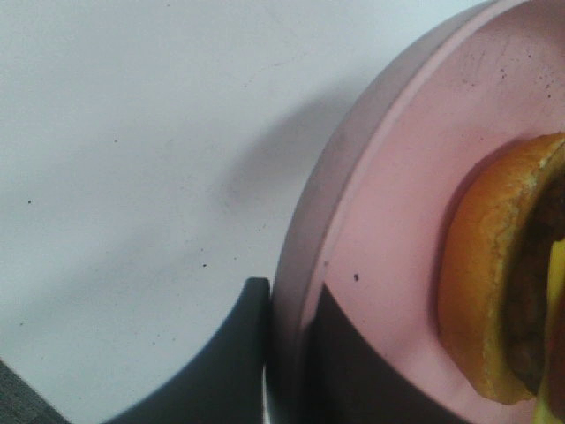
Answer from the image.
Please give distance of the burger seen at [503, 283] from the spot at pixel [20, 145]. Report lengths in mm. 197 millimeters
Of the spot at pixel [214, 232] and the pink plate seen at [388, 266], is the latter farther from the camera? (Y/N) N
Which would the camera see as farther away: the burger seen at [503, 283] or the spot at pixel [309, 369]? The burger seen at [503, 283]
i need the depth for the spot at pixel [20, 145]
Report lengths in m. 0.191 meters
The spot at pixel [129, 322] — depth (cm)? 22.8 centimeters
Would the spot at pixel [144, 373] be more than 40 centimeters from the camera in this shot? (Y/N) N
